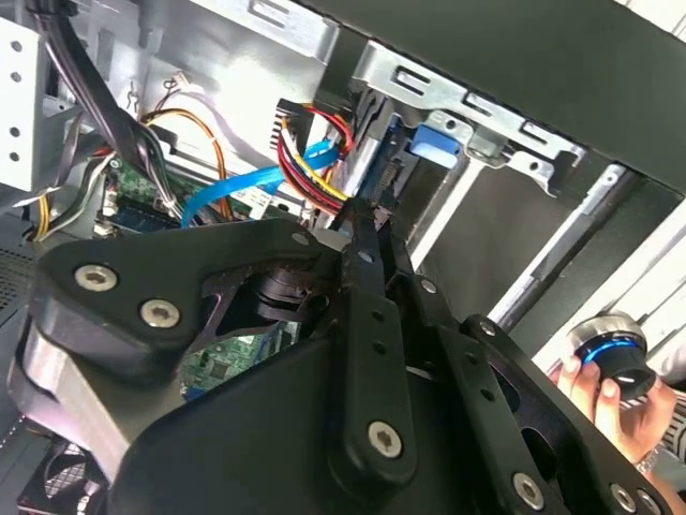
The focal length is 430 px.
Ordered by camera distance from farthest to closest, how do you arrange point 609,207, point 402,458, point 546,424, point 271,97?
1. point 271,97
2. point 609,207
3. point 546,424
4. point 402,458

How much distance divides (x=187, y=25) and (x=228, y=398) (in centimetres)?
28.2

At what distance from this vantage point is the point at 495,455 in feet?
0.226

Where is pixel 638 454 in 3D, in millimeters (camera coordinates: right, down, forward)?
(286, 191, 404)

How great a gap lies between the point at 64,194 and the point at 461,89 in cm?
32.2

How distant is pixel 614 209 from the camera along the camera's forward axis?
0.149 m

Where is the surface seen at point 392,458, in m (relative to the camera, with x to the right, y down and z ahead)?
(0.007, 0.029, 0.060)

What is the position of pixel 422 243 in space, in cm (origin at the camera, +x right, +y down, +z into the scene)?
(3.4, -0.5, 17.9)

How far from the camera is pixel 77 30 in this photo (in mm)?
229

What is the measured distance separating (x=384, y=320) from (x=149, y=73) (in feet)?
0.907

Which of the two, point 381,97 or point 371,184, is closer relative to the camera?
point 371,184

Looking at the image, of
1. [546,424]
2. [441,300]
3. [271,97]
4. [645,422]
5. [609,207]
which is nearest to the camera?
[546,424]

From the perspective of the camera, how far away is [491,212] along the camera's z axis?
0.843ft

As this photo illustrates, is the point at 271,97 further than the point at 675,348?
No

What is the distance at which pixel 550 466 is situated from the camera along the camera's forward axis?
9.1cm

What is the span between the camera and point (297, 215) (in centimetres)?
33.6

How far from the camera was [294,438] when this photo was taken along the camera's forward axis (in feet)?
0.211

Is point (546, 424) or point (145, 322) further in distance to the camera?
point (546, 424)

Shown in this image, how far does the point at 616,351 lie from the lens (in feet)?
1.232

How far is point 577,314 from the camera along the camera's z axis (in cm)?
17.2

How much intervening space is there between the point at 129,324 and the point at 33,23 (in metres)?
0.156

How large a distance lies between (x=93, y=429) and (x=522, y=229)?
0.660 feet

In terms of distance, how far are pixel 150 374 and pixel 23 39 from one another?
133 millimetres
